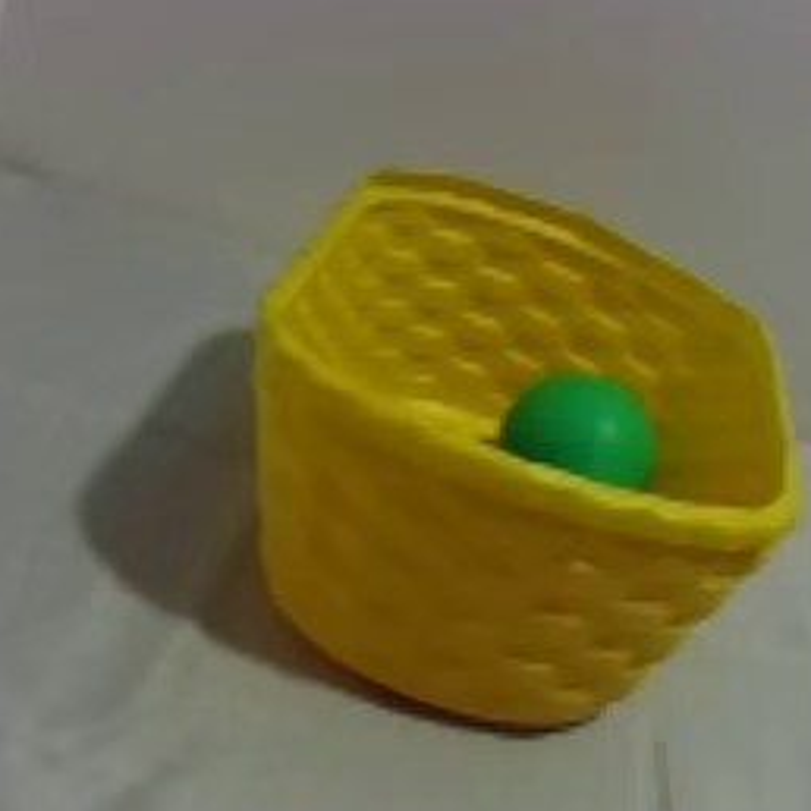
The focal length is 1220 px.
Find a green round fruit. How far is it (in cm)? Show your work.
Pixel: (579, 429)
Edge pixels: (515, 403), (651, 443)
Size in the image = √((651 - 515)² + (443 - 403)²) = 142 px
Actual size ≈ 5.8 cm
Distance = focal length · actual size / size in the image = 1220 · 5.8 / 142 = 49.8 cm
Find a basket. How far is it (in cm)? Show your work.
Pixel: (491, 579)
Edge pixels: (259, 327), (730, 587)
Size in the image = √((730 - 259)² + (587 - 327)²) = 538 px
Actual size ≈ 17.1 cm
Distance = focal length · actual size / size in the image = 1220 · 17.1 / 538 = 38.8 cm
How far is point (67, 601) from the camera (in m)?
0.416
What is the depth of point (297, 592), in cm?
41.5
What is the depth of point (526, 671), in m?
0.399
